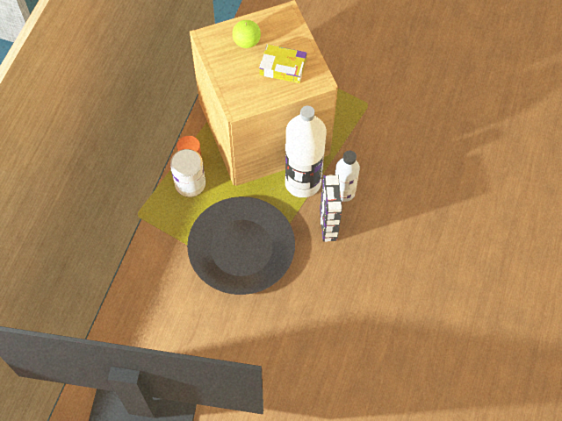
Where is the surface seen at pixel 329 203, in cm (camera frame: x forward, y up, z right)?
(192.8, 1.4, 10.7)

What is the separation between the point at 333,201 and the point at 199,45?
46.1 centimetres

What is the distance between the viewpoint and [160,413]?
1880 mm

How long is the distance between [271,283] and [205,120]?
0.48 m

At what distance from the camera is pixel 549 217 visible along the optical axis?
2107 millimetres

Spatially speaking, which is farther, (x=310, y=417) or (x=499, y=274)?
(x=499, y=274)

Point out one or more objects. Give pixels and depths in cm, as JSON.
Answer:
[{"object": "can", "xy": [188, 173], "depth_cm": 202.7}]

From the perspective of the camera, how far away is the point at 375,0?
7.871 feet

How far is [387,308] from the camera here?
200.1 cm

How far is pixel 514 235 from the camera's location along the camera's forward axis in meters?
2.08

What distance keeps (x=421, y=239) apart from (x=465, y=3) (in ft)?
2.40

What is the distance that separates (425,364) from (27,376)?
853 mm

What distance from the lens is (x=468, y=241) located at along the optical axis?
6.814 feet

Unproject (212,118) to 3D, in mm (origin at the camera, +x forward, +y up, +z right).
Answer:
(2100, 219, -162)

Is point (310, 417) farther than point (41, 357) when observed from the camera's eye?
Yes

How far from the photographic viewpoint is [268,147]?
2034mm

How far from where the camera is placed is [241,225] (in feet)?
6.84

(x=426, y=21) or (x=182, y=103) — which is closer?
(x=426, y=21)
